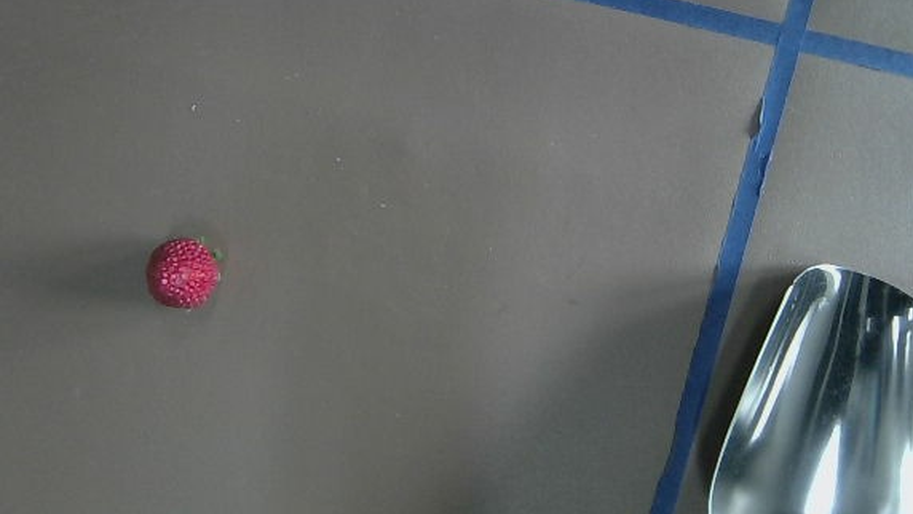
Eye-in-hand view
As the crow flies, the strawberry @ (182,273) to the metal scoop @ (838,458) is 28.8 cm.
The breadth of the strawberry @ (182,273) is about 3.0 cm.
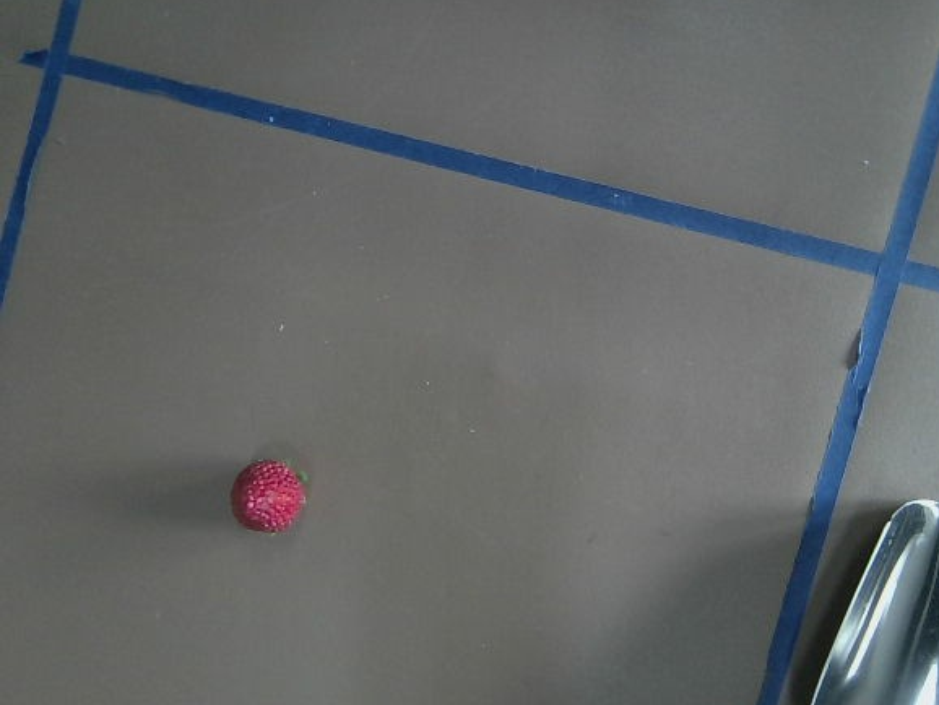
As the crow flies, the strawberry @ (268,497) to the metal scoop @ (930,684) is 28.3 cm.
